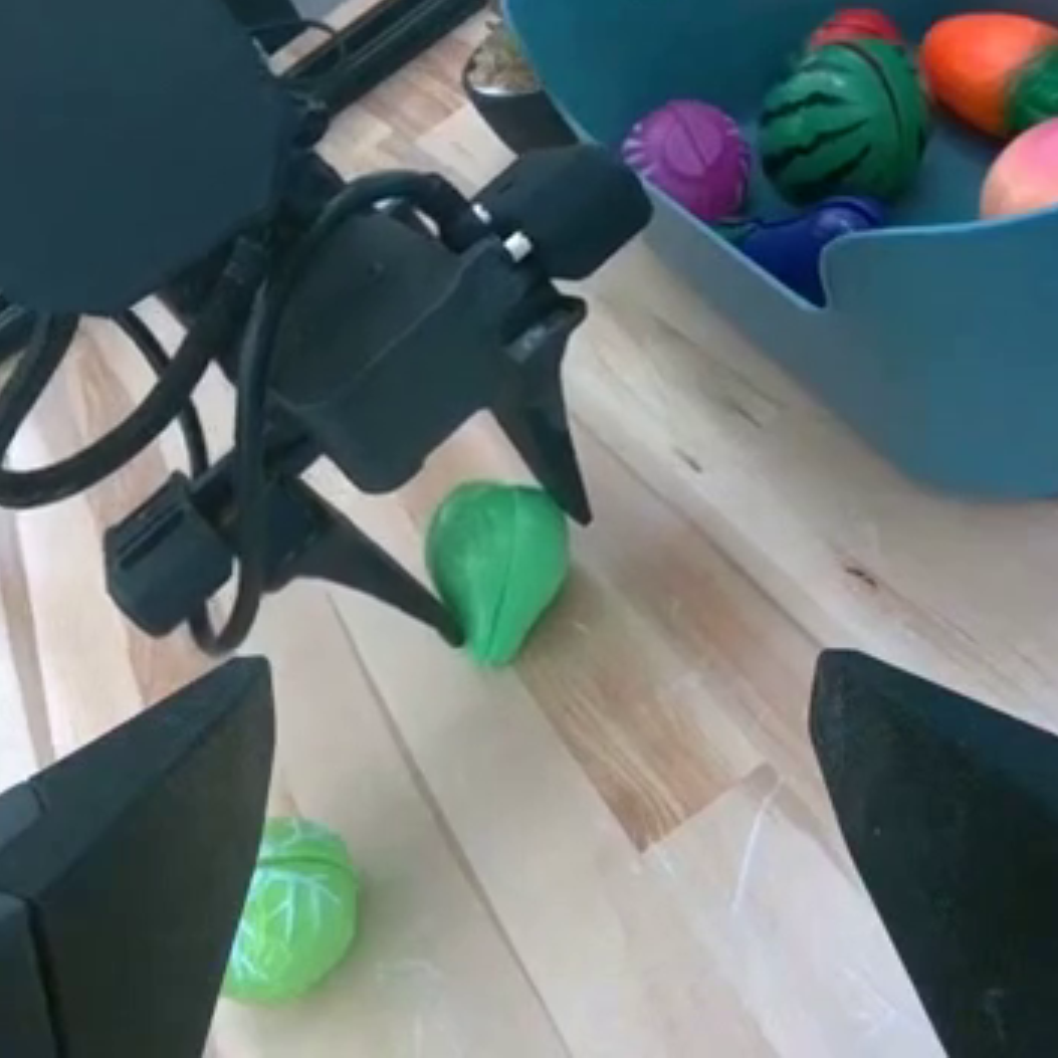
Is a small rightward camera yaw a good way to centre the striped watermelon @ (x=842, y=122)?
yes
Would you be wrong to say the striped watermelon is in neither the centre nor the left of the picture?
no
